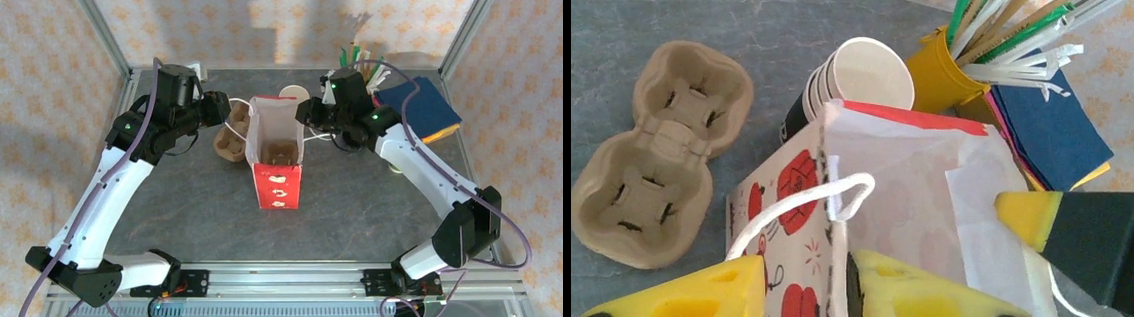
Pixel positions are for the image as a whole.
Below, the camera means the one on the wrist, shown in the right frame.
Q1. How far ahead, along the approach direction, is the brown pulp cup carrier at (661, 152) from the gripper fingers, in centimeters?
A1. 24.0

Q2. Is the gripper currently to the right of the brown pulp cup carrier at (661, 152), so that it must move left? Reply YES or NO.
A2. YES.

